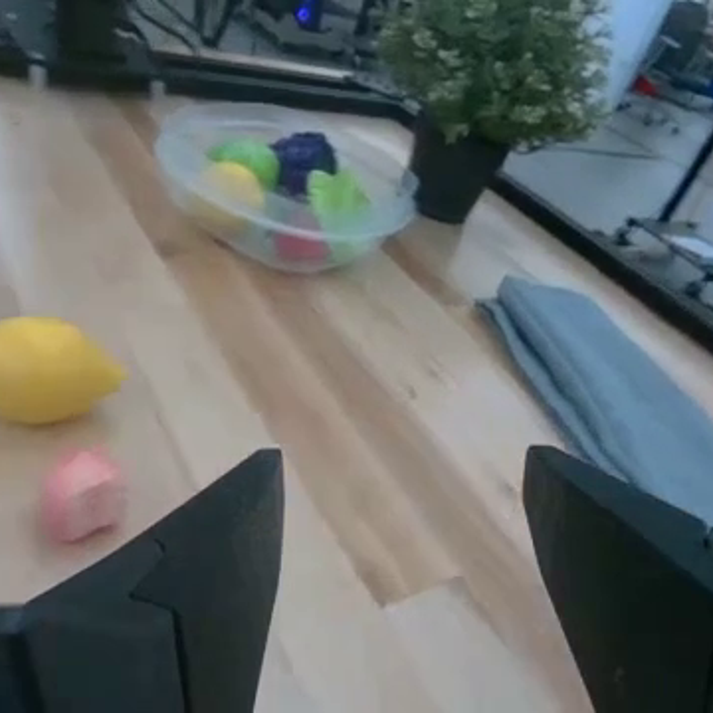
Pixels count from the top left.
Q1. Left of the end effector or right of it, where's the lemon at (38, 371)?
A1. Left

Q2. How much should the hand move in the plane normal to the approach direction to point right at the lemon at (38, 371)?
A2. Left by 0.129 metres, then down by 0.035 metres

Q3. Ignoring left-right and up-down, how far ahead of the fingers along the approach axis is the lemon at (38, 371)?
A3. 0.133 metres

